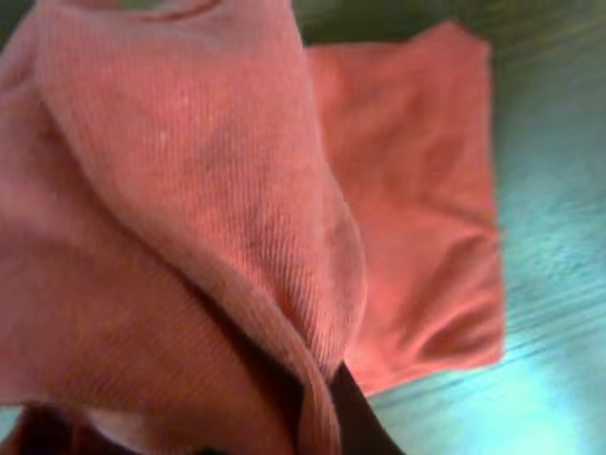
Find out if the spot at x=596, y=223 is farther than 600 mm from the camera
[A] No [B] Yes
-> A
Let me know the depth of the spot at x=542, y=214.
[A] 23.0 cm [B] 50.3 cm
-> A
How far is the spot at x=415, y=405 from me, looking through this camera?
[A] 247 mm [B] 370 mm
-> A
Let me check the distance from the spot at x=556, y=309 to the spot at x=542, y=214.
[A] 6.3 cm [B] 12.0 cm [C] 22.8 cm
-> A
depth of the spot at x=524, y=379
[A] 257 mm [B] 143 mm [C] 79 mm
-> A
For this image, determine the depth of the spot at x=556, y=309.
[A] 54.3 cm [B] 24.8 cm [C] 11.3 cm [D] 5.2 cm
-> B
